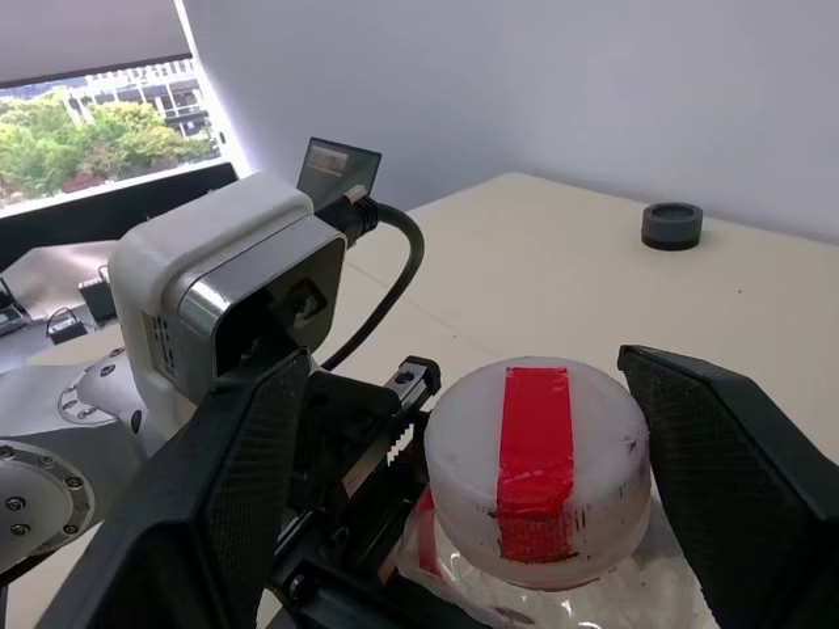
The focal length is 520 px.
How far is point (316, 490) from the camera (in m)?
0.123
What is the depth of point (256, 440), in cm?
7.3
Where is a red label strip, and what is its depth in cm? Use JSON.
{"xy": [538, 439], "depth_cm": 7.9}
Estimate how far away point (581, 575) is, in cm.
7.6
